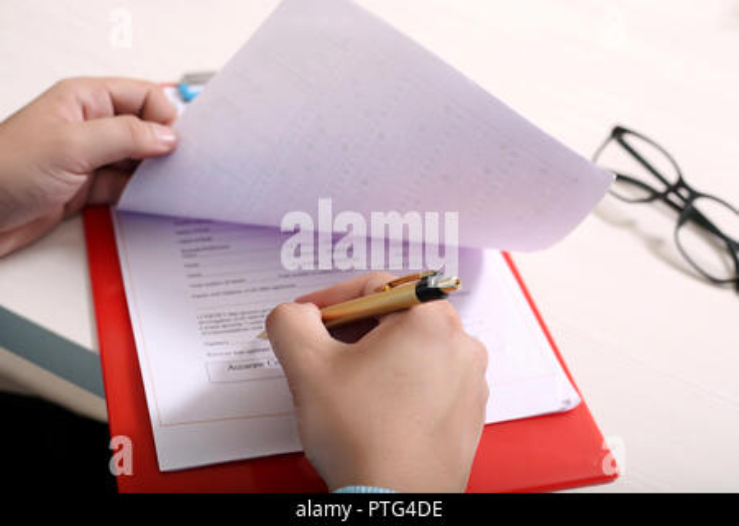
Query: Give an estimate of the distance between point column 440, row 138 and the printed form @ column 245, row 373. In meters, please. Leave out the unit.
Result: 0.150
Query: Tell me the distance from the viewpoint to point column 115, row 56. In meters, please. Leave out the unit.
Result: 0.607
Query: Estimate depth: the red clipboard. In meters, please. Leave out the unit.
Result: 0.457
